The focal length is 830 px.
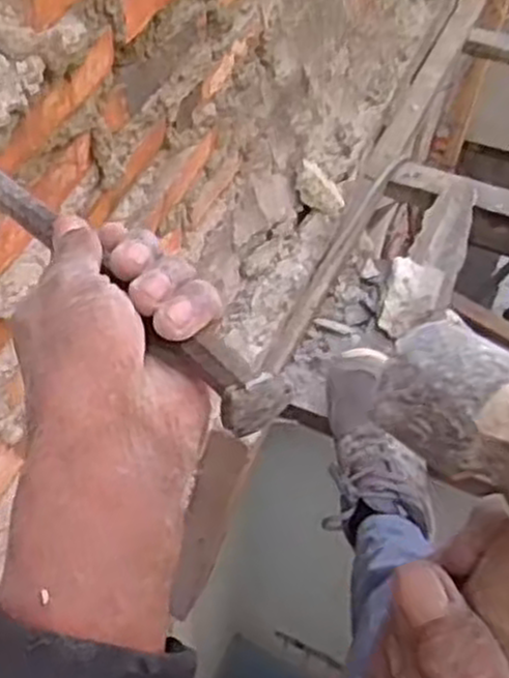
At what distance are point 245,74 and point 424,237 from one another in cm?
54.6

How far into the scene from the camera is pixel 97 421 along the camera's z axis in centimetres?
28.8

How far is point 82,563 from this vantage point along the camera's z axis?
27.9 cm

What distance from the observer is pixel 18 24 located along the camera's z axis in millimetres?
481

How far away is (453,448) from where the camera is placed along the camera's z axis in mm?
243

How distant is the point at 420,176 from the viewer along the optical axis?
142.2cm

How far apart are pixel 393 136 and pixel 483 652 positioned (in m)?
1.262

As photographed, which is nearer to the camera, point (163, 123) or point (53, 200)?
point (53, 200)

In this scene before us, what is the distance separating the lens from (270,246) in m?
1.055

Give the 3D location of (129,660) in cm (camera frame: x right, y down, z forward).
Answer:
(-4.2, 10.6, 27.4)

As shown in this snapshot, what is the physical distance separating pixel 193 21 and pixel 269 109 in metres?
0.261

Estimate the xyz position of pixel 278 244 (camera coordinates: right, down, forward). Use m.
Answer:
(0.027, -0.122, 1.067)

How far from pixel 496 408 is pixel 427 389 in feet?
0.060

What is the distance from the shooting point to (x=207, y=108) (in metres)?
0.790

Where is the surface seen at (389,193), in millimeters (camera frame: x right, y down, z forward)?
(222, -249, 1433)

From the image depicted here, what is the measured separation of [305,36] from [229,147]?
205 mm

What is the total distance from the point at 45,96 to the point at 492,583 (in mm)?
408

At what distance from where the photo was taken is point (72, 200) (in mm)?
618

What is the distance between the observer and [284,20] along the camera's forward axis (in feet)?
2.993
